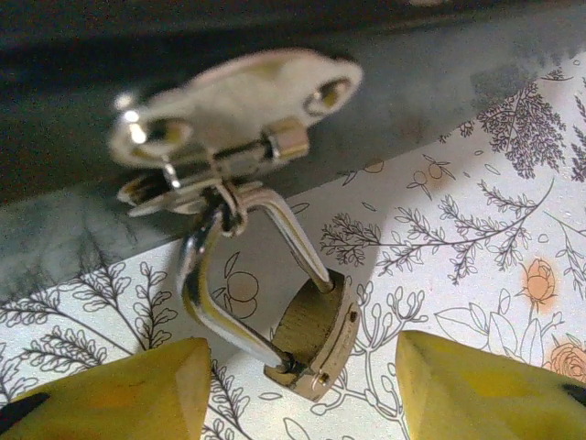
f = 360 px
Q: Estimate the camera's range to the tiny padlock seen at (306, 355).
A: roughly 8.6cm
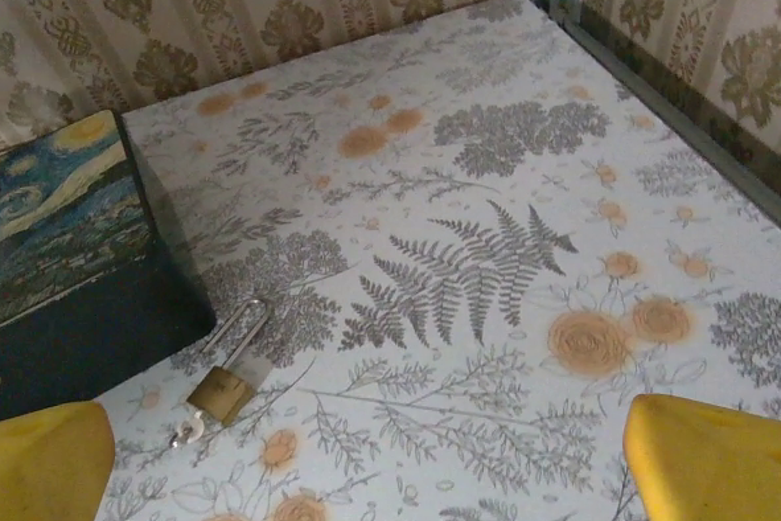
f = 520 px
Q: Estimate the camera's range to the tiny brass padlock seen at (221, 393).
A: roughly 28.9cm
